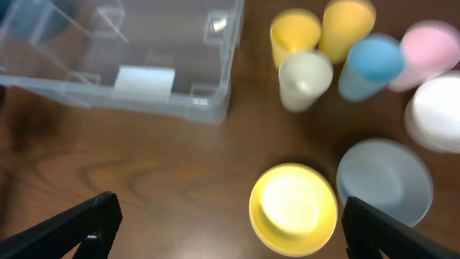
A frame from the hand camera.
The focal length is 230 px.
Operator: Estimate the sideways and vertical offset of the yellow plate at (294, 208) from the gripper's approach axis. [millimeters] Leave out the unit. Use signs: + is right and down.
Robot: [+101, +191]
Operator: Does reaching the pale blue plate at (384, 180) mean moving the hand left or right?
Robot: right
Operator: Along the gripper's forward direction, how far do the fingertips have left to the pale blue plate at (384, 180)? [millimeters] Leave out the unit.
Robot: 220
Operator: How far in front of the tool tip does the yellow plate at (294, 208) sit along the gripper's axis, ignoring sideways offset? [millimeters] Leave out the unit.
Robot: 205
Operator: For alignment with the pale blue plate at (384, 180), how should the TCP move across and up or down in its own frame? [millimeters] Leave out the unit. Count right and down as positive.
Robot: [+239, +149]
